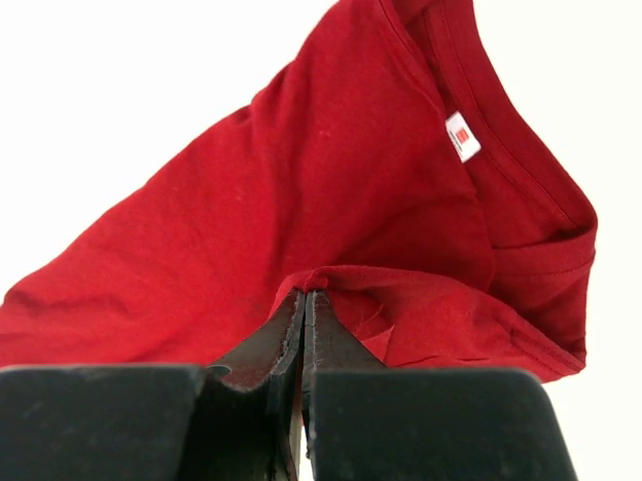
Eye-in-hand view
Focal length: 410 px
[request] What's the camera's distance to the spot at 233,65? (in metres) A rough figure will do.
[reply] 0.26 m
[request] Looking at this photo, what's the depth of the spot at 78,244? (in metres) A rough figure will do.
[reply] 0.32 m
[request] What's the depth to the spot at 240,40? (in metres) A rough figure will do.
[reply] 0.25 m
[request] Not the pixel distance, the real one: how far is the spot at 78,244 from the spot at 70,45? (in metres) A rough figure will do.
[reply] 0.15 m
